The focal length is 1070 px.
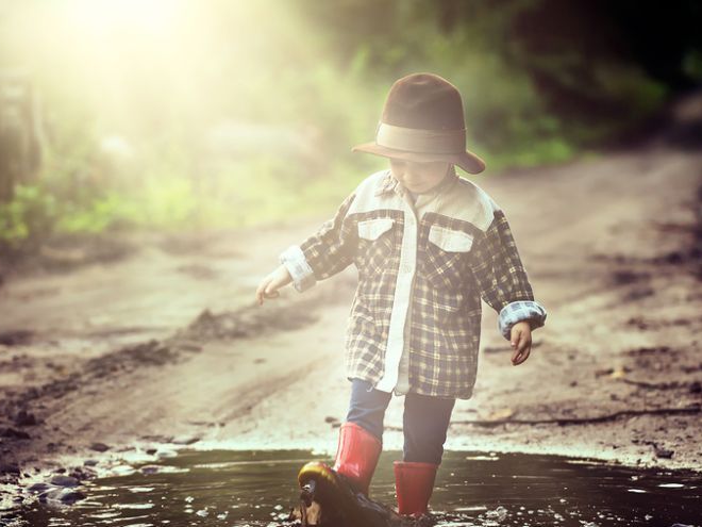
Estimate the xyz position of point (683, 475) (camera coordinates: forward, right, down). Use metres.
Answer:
(4.41, 1.37, 0.87)

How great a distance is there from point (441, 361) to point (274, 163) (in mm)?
12055

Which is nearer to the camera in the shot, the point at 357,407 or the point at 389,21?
the point at 357,407

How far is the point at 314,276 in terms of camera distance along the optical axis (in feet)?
13.3

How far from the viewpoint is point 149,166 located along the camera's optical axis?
1451 centimetres

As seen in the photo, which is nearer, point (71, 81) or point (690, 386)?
point (690, 386)

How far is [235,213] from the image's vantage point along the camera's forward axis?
13.2 m

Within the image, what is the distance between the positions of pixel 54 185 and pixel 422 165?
29.7 ft

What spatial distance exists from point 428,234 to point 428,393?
0.56 meters

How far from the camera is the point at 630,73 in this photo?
1284 inches

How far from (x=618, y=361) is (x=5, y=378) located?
11.5ft

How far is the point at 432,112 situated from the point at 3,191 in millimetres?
9172

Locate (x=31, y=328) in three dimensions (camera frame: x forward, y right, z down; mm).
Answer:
(7265, -2164, 439)

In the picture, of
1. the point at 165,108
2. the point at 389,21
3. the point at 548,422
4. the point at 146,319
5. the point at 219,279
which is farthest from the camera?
the point at 389,21

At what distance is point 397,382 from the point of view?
3.69 metres

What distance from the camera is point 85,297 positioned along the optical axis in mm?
8355

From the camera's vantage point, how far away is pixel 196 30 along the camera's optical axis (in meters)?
18.0

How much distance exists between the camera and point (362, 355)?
12.4ft

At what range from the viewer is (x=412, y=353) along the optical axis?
374 cm

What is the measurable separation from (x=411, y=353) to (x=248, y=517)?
853 mm

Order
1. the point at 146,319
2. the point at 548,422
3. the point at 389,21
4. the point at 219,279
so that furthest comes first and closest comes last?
1. the point at 389,21
2. the point at 219,279
3. the point at 146,319
4. the point at 548,422

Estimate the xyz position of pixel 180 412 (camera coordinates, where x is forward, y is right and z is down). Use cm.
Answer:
(541, -86, 75)

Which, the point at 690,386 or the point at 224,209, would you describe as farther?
the point at 224,209
